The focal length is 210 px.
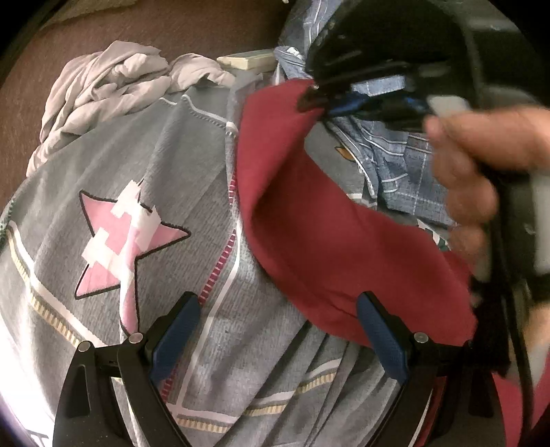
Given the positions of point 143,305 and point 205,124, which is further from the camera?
point 205,124

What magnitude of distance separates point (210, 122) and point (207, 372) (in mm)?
198

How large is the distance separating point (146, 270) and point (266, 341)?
8.7 cm

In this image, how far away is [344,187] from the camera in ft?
0.705

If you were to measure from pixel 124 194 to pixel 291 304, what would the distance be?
0.143 meters

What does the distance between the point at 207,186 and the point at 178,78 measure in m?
0.183

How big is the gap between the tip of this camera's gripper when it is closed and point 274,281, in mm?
8

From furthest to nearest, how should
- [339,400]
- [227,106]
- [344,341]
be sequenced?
[227,106] → [344,341] → [339,400]

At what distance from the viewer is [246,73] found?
0.661 ft

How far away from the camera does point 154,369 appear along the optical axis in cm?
5.6

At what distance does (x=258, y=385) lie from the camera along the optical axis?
11.6cm

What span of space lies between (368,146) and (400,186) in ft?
0.251

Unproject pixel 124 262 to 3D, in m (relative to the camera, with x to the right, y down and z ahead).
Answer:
(-0.079, 0.015, 0.090)

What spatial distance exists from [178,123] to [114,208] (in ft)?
0.295

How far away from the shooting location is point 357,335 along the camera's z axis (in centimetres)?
13.7

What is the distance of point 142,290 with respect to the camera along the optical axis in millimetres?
94

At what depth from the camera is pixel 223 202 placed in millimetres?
144

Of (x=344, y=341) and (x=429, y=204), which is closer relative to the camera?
(x=344, y=341)

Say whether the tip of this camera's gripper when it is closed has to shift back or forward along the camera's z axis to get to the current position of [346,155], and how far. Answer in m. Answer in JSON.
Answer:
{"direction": "forward", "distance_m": 0.099}

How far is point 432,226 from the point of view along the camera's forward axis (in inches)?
9.45

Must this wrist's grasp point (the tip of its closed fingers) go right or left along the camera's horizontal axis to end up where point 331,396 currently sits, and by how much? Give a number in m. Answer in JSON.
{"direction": "right", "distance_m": 0.040}

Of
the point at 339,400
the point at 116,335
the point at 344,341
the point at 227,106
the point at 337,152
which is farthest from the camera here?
the point at 337,152

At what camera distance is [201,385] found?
103 millimetres

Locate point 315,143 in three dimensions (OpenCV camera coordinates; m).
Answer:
(0.042, -0.097, 0.216)

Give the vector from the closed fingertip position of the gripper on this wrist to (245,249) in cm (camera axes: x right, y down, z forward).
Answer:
(-1.9, -2.5, 0.3)

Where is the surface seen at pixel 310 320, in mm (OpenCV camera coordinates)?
(25, 63, 144)

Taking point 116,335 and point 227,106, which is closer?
point 116,335
